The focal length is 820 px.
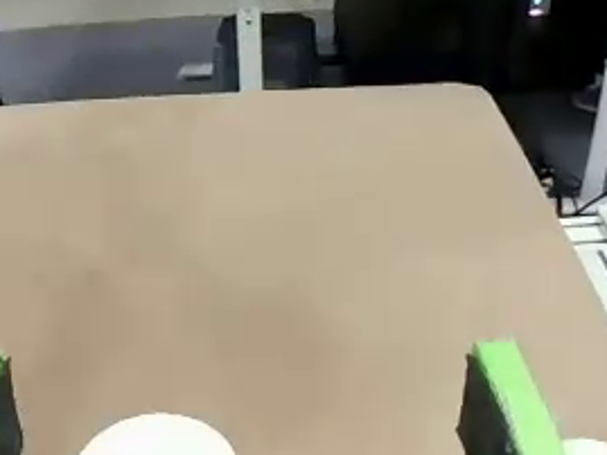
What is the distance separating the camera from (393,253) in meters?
0.60

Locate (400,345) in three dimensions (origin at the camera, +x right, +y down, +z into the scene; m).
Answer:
(0.063, 0.077, 0.527)

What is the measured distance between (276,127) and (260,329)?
0.890ft

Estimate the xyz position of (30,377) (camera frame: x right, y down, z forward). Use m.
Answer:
(-0.173, 0.099, 0.501)

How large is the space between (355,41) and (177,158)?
1.57 metres

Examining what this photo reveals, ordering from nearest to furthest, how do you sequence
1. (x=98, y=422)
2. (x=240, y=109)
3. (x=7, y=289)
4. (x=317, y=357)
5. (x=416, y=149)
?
(x=98, y=422) → (x=317, y=357) → (x=7, y=289) → (x=416, y=149) → (x=240, y=109)

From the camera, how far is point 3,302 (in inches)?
22.03

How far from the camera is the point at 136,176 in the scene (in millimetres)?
697

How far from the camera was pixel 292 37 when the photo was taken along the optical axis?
2281 millimetres

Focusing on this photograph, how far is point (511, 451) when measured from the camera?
121 millimetres

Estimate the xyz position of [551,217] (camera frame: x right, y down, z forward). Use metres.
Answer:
(0.200, -0.005, 0.638)

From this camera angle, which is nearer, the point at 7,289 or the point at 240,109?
the point at 7,289

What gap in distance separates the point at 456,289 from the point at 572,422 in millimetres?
137

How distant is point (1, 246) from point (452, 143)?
403mm

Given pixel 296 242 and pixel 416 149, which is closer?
pixel 296 242

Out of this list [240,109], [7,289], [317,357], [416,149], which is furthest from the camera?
[240,109]

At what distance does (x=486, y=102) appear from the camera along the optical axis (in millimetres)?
795

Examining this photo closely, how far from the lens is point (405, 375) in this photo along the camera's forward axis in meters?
0.51

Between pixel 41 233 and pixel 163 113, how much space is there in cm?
20.8

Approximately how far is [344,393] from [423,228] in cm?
17.9

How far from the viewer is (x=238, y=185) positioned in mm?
681

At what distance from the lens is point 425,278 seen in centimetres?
58.3
